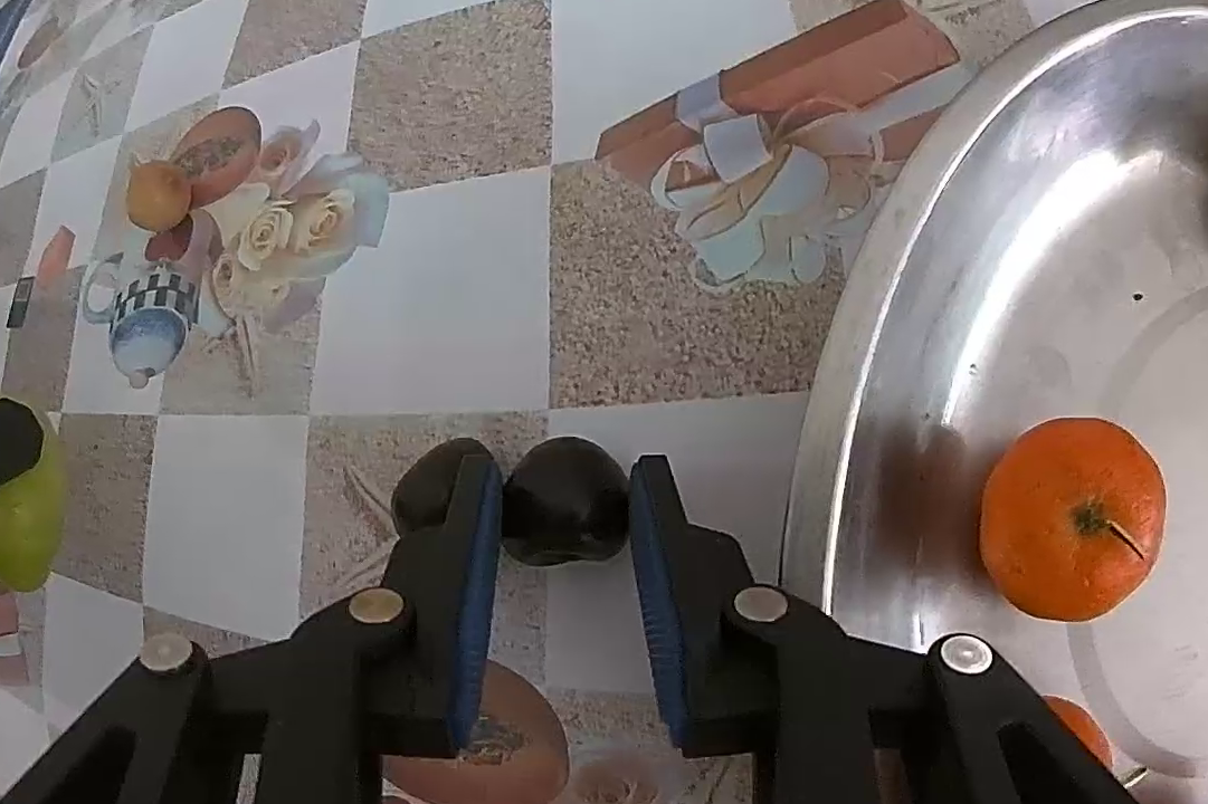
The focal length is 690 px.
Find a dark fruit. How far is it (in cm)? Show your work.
Pixel: (569, 488)
Endpoints: (566, 437), (566, 562)
Size in pixels = 562 - 437 = 125 px
Actual size: about 2.5 cm
Distance = focal length * actual size / size in pixels = 690 * 2.5 / 125 = 13.8 cm
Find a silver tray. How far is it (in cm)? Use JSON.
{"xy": [1059, 256], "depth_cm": 11.8}
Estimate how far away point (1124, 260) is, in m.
0.113
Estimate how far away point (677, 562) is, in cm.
8.7
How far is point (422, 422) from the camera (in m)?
0.158
